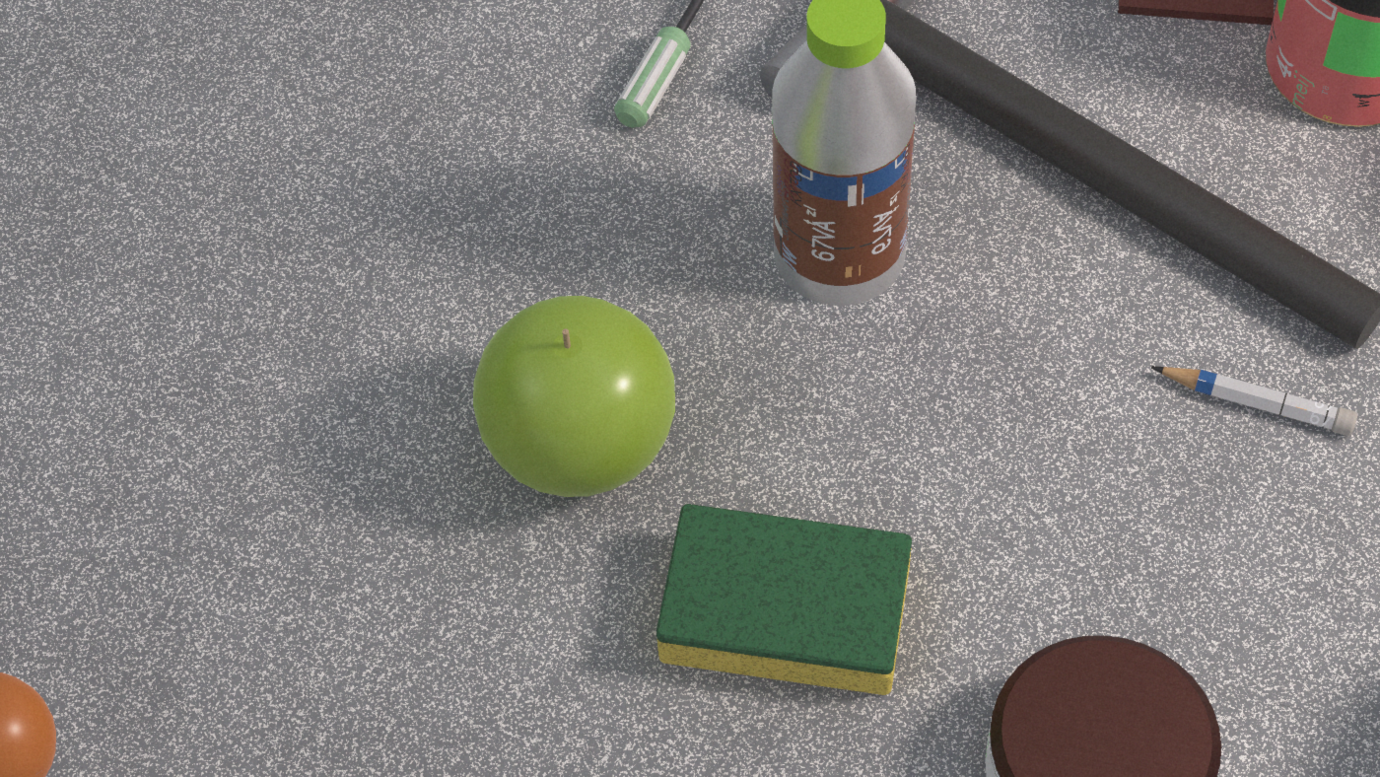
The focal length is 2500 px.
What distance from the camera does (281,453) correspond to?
1.040 meters

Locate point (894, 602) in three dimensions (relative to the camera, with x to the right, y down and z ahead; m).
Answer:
(0.079, 0.083, 0.965)

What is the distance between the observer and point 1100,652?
37.03 inches

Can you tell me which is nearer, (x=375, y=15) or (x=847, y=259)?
(x=847, y=259)

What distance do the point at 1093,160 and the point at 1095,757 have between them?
28.4cm

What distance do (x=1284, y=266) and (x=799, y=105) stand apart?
223 millimetres

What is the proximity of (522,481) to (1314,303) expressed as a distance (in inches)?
13.22

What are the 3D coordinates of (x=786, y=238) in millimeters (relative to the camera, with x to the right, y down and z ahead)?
(40, -63, 1048)

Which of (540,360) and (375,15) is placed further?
(375,15)

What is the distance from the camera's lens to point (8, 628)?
100.1 cm

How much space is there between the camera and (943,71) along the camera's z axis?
3.631 feet

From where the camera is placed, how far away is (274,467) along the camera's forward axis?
1.036 m

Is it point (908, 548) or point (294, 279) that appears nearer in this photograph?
point (908, 548)

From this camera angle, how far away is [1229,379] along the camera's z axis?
1032 millimetres

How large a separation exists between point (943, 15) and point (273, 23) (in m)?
0.310

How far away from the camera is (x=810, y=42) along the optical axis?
0.956 metres

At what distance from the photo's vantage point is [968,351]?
1055mm
